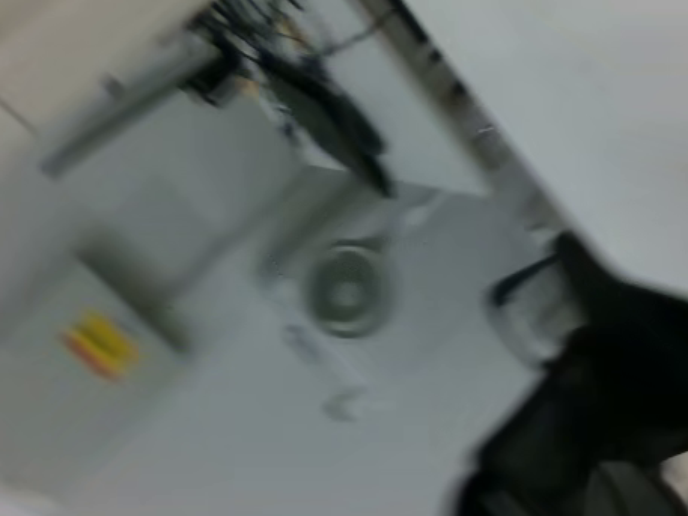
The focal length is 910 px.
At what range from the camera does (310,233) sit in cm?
311.8

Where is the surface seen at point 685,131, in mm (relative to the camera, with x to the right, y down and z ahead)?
(196, -73, 537)

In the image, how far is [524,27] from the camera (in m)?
0.609

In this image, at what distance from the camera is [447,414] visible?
3.291 m

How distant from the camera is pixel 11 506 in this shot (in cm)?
311.2

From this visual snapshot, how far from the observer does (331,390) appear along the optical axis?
10.565 feet

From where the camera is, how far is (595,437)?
217.3 cm

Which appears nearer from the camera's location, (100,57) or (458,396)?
(100,57)

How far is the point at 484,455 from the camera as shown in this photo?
2456 mm

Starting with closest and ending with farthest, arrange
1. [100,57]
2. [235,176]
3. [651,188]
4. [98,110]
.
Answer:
[651,188]
[100,57]
[98,110]
[235,176]

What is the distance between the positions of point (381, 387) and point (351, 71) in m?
1.971

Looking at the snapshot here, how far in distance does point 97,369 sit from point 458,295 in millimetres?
1265

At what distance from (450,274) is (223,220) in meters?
0.809

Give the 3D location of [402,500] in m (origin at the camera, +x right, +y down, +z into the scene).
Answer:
(0.214, 0.885, 3.327)

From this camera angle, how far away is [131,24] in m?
0.786

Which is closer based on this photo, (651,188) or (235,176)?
(651,188)

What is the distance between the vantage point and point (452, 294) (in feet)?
10.537

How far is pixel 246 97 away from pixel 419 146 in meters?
1.709

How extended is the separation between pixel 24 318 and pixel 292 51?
1.786 m

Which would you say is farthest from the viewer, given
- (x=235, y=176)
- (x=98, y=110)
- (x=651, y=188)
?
(x=235, y=176)

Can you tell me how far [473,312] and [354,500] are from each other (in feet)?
2.648

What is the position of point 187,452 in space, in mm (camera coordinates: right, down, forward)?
(-546, 679, 3172)

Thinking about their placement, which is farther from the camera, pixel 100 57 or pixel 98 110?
pixel 98 110
